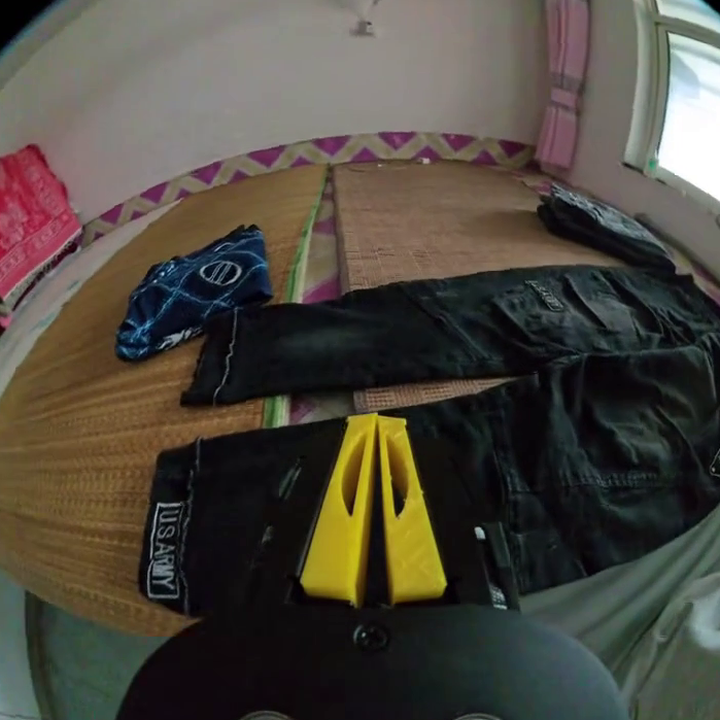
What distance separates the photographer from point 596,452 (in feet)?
0.818

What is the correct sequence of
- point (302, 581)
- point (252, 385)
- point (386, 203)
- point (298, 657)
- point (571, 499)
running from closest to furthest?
1. point (298, 657)
2. point (302, 581)
3. point (571, 499)
4. point (252, 385)
5. point (386, 203)

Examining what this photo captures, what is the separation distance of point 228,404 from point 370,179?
1313 mm

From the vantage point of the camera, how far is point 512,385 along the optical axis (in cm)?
31.5

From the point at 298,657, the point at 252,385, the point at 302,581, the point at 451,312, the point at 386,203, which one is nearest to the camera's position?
the point at 298,657

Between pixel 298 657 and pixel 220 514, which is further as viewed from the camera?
pixel 220 514

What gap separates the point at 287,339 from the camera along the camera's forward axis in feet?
1.322

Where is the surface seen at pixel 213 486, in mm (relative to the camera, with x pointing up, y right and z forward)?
(-115, -143, 242)

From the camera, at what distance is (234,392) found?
13.16 inches

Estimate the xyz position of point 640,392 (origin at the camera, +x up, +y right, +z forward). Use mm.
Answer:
(-25, 388, 287)

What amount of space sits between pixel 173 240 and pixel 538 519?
1292 mm

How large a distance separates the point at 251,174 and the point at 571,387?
7.344 feet

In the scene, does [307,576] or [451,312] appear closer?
[307,576]

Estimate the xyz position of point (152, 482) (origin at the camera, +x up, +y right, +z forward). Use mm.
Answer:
(-117, -222, 244)

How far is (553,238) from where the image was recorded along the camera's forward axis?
0.687m

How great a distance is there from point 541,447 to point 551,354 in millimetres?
151

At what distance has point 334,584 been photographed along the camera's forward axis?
5.3 cm

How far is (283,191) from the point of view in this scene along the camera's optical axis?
1.188 meters

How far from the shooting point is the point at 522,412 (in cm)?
28.9

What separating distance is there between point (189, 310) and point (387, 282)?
34.6cm

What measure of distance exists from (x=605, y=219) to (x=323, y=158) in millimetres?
1764

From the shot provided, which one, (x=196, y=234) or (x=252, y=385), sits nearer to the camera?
(x=252, y=385)

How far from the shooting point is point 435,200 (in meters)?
0.941
